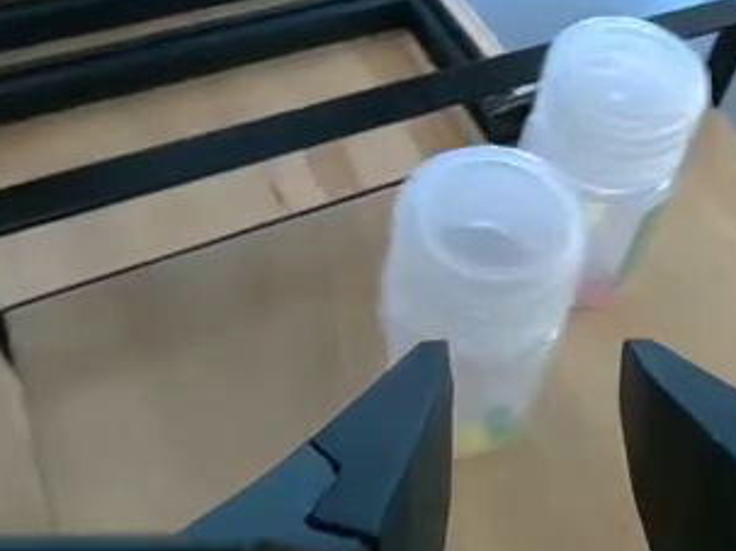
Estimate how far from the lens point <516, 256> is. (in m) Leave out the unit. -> 0.116
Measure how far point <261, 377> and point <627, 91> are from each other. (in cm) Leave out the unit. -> 9.6
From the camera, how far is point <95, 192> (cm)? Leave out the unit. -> 16.4
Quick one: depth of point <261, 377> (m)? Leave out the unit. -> 0.173
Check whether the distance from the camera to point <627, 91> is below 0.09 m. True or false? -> False
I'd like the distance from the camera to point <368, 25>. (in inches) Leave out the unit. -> 17.8
